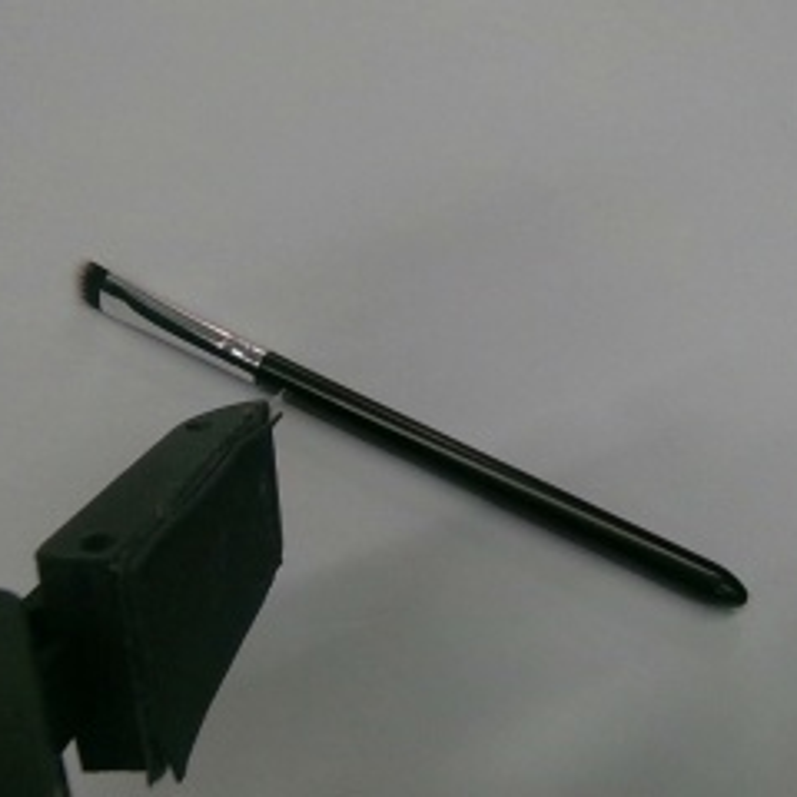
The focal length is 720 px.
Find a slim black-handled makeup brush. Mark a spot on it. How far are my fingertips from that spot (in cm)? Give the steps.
Where the fingertips would meet: pixel (544, 446), depth ≈ 11.4 cm
Slim black-handled makeup brush: pixel (117, 297), depth ≈ 15.9 cm
Ahead = object depth - fingertip depth = 15.9 - 11.4 = 4.5 cm
Right of the fingertips ≈ -9.0 cm
Down from the fingertips ≈ -3.0 cm
Straight-line distance = √(ahead² + right² + down²) = √(4.5² + (-9.0)² + (-3.0)²) = 10.5 cm
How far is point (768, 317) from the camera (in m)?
0.166
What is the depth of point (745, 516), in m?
0.141
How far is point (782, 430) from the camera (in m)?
0.151
